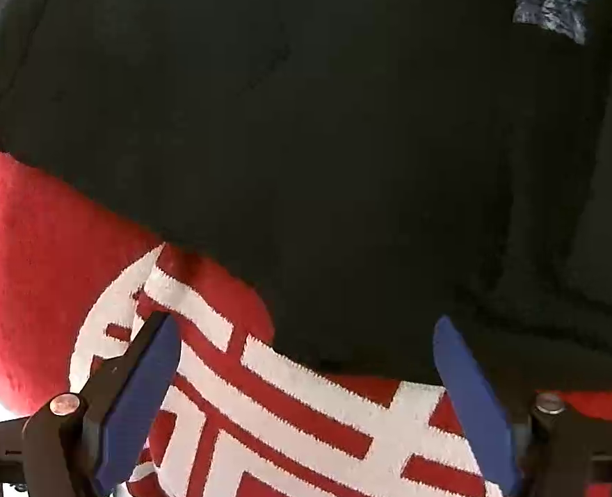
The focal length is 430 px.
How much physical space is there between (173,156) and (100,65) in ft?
0.214

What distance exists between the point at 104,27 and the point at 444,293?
194mm

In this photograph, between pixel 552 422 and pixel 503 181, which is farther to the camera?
pixel 503 181

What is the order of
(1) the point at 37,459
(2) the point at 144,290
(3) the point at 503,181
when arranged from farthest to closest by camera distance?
(2) the point at 144,290
(3) the point at 503,181
(1) the point at 37,459

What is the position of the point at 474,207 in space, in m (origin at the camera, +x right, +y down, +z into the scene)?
(0.059, -0.014, 0.142)

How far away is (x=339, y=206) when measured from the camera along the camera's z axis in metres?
0.152

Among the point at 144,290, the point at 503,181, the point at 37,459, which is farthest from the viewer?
the point at 144,290

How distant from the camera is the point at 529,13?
0.132 metres

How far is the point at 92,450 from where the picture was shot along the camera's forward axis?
65 millimetres

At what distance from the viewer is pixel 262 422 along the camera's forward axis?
18.7cm

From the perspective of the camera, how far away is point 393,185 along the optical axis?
0.148 meters

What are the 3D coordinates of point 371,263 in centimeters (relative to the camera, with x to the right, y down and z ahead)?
(2.3, 0.5, 14.9)

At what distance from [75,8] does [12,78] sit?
2.23 inches

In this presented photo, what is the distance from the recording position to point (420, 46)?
147mm

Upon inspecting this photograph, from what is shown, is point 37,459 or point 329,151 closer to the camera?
point 37,459

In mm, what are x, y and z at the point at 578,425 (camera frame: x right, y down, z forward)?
(52, 36, 65)

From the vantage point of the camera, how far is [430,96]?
0.479 ft

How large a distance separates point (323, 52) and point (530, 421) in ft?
0.468

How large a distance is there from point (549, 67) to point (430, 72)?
4.8 cm

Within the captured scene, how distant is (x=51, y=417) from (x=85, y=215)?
144 millimetres

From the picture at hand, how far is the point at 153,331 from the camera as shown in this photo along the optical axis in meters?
0.099

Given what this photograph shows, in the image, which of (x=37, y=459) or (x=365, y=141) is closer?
(x=37, y=459)

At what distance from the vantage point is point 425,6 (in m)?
0.146
